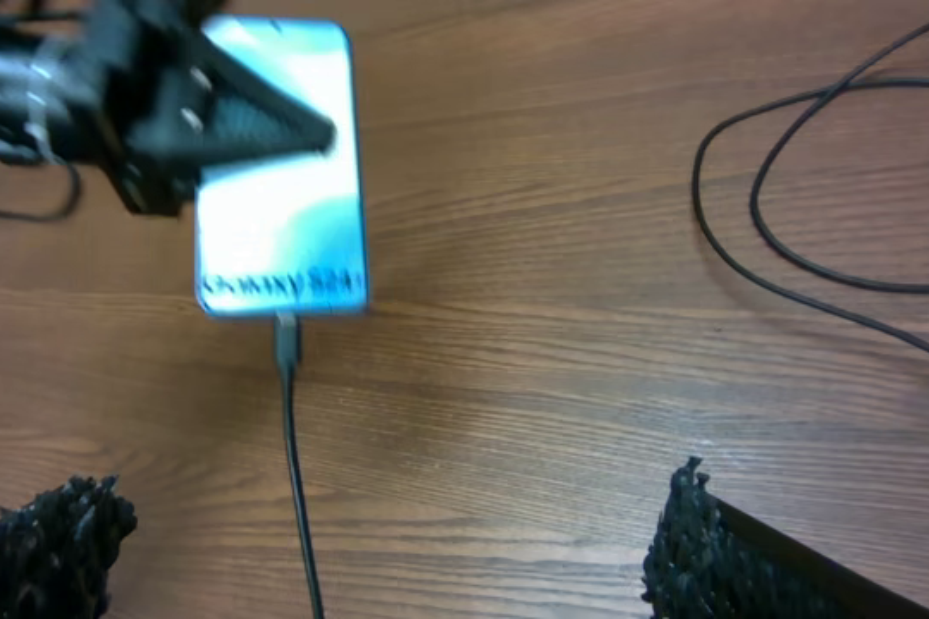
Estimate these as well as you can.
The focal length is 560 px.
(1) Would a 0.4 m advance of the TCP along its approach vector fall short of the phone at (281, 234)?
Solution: No.
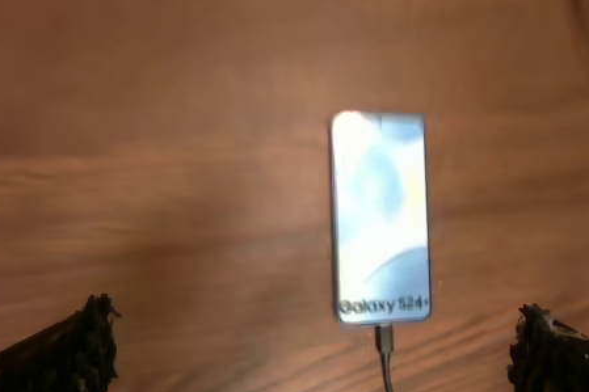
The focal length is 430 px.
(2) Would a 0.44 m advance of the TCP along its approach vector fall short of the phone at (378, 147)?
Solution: No.
